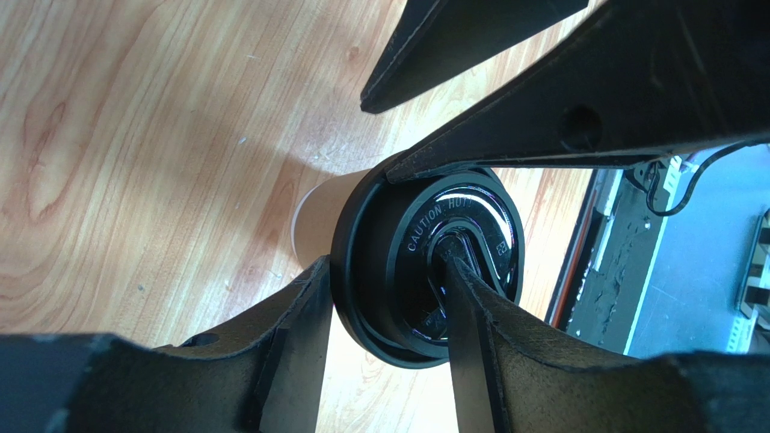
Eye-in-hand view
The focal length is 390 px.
Checking alignment: is the tan paper cup at [318, 219] within 2 centimeters of the gripper's pointing line?

no

which way from the black lid at [425, 261] are the jaws in the image, right or left?

left

If the gripper moves 6 centimeters forward, will its fingertips undershoot the tan paper cup at [318, 219]?

no

